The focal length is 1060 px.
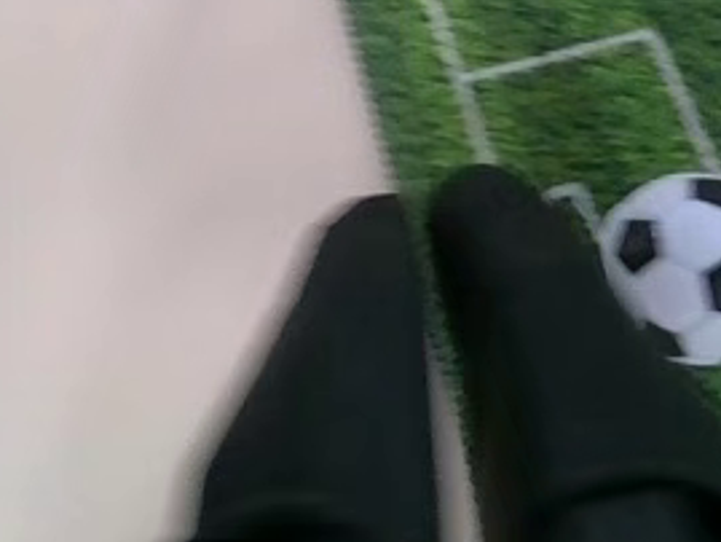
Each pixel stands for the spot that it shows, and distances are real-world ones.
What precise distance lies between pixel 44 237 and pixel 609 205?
7.4 cm

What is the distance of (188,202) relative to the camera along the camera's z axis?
14.1cm

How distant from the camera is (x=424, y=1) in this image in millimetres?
148

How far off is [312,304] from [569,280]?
0.018 meters

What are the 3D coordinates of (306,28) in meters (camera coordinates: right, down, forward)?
(-0.008, -0.035, 0.149)

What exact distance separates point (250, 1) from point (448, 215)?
0.250 feet

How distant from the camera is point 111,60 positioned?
0.498 feet

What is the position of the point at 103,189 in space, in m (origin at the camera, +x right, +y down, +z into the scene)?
(-0.035, -0.011, 0.144)

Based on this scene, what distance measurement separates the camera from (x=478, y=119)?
140mm

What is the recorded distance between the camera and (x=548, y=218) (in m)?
0.083

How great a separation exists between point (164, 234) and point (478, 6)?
5.4 centimetres

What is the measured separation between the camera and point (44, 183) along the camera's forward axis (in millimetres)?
145

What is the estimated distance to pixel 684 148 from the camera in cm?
13.6

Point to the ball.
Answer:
(700,261)

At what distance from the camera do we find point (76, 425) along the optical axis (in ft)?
0.432
